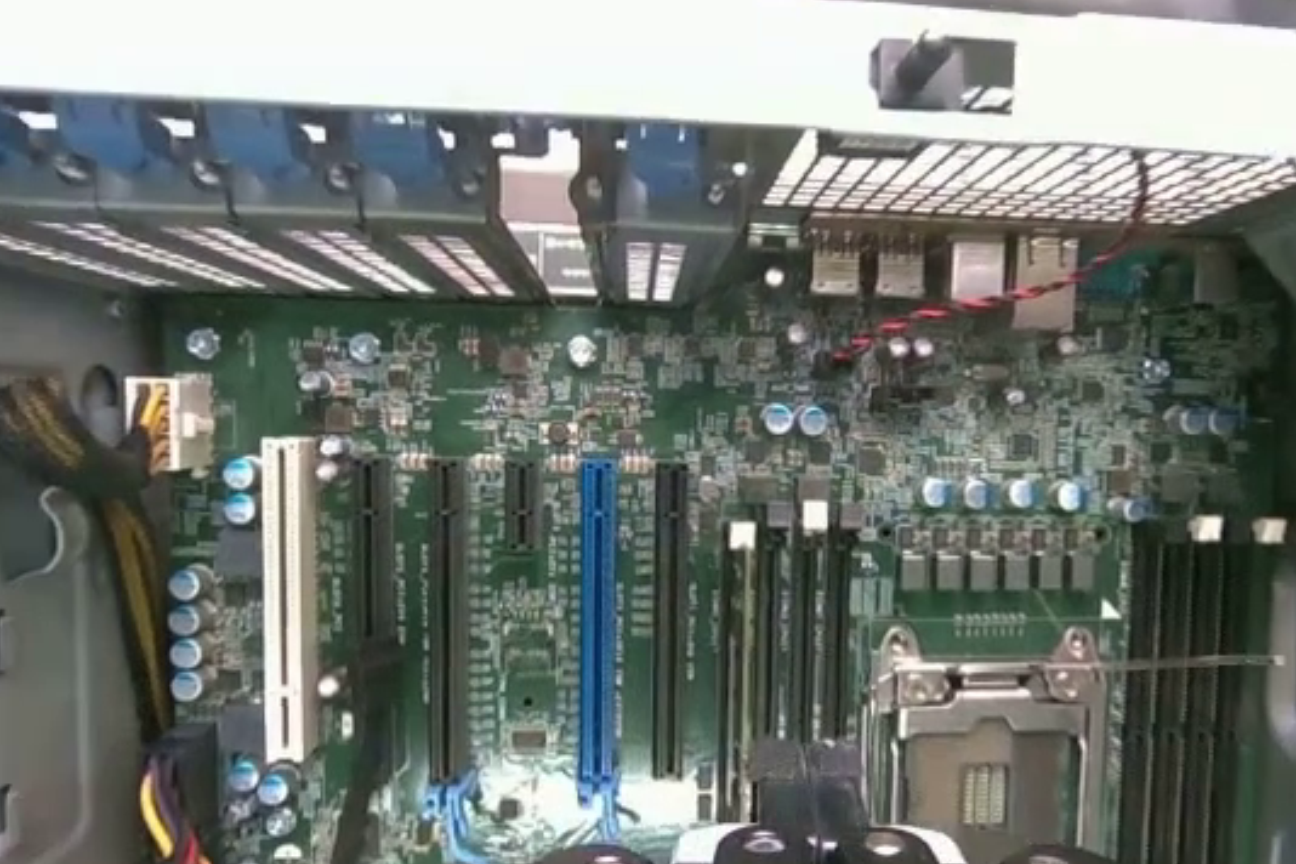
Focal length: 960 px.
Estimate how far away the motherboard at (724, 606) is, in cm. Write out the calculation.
Physical size ≈ 27.8 cm
Opposite edges: (173, 640), (1130, 582)
Size in pixels = sqrt((1130 - 173)^2 + (640 - 582)^2) = 959 px
Distance from the camera = focal length * physical size / size in pixels = 960 * 27.8 / 959 = 27.8 cm
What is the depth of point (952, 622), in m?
0.290
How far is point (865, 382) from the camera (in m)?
0.282
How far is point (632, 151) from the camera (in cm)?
15.2
